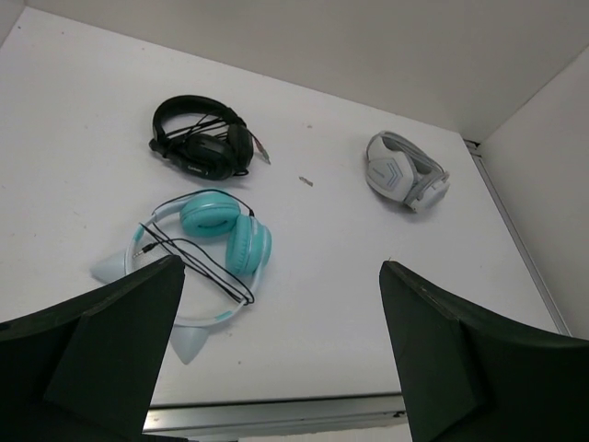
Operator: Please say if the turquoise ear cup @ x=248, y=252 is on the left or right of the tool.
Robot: left
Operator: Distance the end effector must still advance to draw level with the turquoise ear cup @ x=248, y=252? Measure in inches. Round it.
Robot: 8
